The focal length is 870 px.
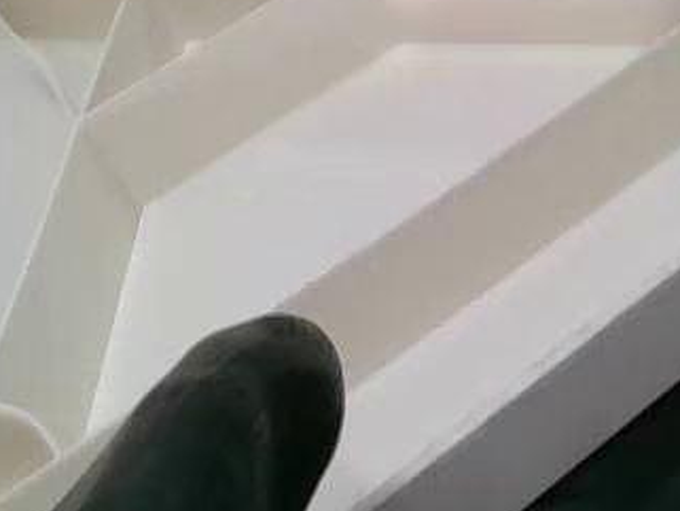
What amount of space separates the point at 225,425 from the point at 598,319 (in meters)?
0.080

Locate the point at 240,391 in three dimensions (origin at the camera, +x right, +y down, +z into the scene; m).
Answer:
(-0.009, 0.012, 0.081)

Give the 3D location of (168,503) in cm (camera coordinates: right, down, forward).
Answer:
(-1.2, 1.8, 6.4)

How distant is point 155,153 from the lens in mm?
211

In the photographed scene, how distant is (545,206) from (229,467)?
4.46 inches

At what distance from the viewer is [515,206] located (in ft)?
0.541

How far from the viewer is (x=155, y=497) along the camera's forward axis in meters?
0.065

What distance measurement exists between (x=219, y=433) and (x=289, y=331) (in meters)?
0.026

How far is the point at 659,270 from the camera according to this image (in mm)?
138

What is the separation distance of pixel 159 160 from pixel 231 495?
0.157 m

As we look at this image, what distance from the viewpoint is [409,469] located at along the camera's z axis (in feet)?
0.413

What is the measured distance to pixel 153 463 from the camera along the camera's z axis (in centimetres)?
7.0

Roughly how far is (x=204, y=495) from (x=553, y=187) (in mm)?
121

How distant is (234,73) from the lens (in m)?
0.216

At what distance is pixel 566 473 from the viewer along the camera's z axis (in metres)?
0.143

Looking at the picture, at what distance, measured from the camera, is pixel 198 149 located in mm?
216

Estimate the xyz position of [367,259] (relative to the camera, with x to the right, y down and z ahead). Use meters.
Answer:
(0.005, 0.001, 0.159)
